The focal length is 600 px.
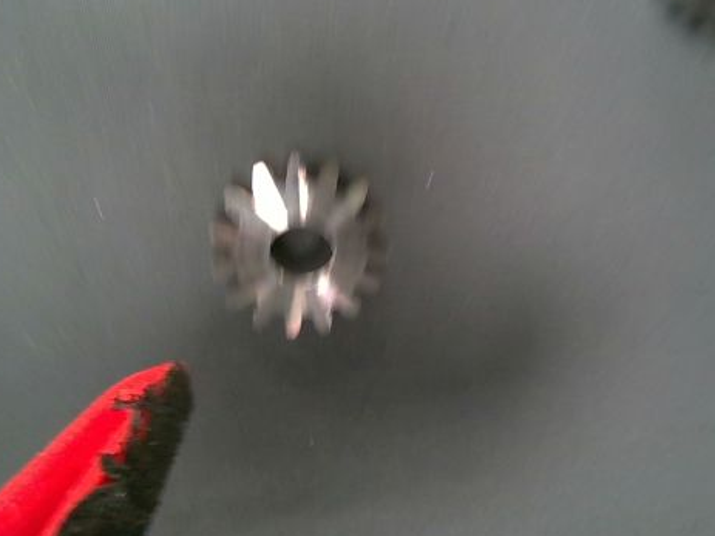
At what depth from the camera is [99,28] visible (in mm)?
145

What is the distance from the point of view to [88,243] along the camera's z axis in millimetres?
161

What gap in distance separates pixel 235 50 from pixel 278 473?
0.416 ft

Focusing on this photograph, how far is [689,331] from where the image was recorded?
199 mm

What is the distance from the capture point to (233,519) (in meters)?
0.20

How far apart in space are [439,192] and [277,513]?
116 mm

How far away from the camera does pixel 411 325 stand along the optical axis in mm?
184

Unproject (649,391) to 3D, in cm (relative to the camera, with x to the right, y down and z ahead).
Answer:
(10.3, 4.4, 20.5)

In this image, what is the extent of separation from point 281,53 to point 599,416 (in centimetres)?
15.8

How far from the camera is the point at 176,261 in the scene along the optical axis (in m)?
0.17

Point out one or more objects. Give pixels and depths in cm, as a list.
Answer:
- loose planetary gear (300,247): 14.8 cm

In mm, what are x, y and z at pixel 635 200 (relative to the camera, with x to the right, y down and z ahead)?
(87, -21, 181)

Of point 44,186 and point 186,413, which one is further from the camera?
point 44,186

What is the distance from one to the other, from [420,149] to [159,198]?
2.78 inches

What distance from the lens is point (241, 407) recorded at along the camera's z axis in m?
0.18

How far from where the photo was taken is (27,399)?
17.3 cm

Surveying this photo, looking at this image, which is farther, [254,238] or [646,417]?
[646,417]

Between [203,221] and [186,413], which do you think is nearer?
[186,413]
